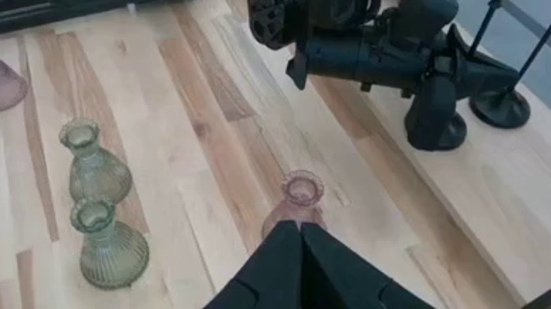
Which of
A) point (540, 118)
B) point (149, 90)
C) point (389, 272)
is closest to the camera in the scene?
point (389, 272)

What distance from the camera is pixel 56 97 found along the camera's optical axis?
1.968 ft

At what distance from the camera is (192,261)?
0.467 m

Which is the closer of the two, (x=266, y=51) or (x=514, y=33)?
(x=266, y=51)

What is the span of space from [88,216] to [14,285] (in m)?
0.125

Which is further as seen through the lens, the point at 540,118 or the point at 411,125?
the point at 540,118

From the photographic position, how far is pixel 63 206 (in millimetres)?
498

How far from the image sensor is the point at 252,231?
1.617ft

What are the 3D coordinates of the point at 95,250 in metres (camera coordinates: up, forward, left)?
(-0.090, 0.423, 0.169)

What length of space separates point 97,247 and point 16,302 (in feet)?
0.329

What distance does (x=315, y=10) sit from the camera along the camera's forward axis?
41.3 centimetres

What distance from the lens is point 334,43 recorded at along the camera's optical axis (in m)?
0.433

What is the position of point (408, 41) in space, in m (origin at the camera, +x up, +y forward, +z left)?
(0.100, 0.415, -0.118)

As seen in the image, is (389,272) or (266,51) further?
(266,51)

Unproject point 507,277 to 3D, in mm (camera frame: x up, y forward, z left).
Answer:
(-113, 428, -212)

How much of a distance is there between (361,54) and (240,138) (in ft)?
0.661

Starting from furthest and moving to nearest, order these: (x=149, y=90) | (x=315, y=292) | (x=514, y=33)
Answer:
(x=514, y=33), (x=149, y=90), (x=315, y=292)

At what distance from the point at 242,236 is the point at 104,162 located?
0.550 feet

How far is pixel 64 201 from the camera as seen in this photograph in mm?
501

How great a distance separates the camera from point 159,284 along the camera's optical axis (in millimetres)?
450

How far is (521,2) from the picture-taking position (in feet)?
7.788

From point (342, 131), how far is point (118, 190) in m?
0.283

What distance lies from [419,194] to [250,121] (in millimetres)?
224
